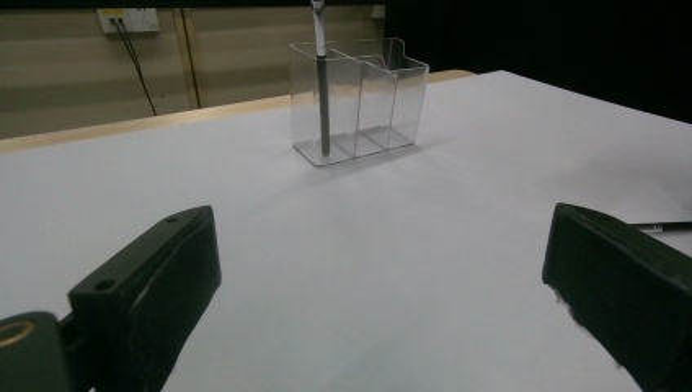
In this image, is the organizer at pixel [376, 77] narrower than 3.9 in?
no
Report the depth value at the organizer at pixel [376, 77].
316 mm
